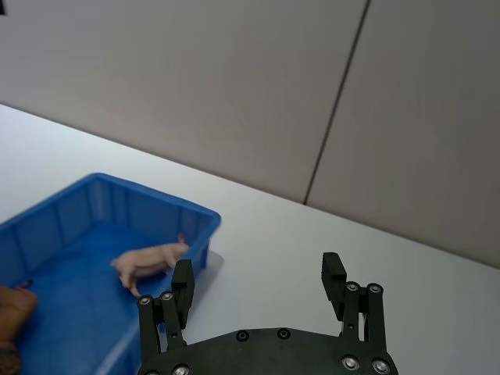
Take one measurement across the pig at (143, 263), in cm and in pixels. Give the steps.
Actual span: about 6.4 cm
Edge pixels: (121, 282), (168, 243)
Span in the image = sqrt((168 - 121)^2 + (282 - 243)^2) = 61 px
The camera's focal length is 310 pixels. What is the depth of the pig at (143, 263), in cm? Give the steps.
Distance from the camera = focal length * actual span / span in the image = 310 * 6.4 / 61 = 32.5 cm
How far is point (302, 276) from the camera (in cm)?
39.5
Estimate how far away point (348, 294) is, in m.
0.147
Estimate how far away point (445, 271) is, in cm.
44.9
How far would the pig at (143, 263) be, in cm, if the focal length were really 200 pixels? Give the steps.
Distance from the camera = focal length * actual span / span in the image = 200 * 6.4 / 61 = 21.0 cm
